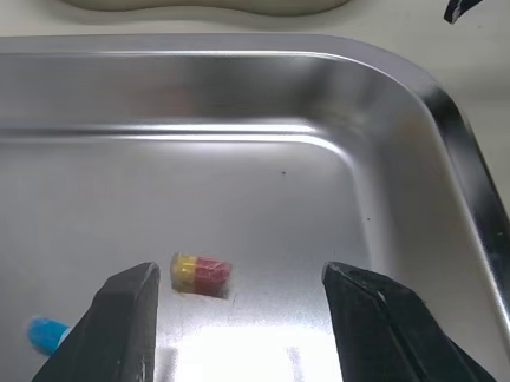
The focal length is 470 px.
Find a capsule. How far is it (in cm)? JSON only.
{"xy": [195, 274], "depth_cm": 13.0}
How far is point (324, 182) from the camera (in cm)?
15.6
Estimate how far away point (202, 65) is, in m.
0.159
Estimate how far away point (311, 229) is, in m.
0.146
